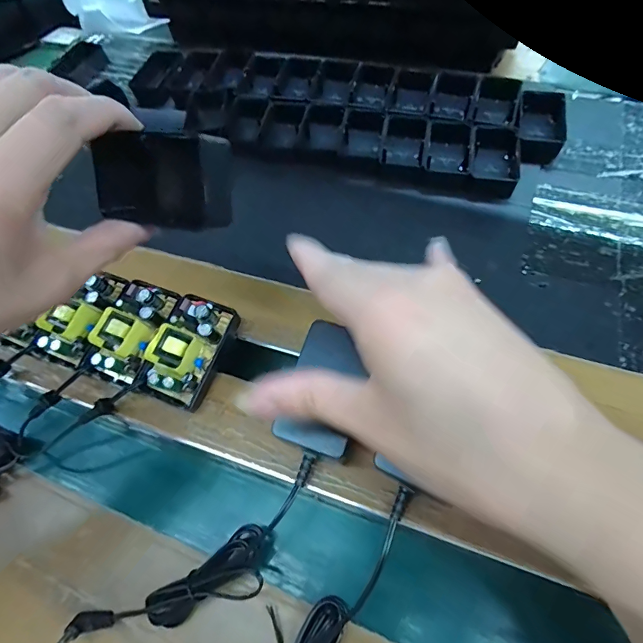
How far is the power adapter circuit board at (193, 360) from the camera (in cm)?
26.8
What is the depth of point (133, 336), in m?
0.264
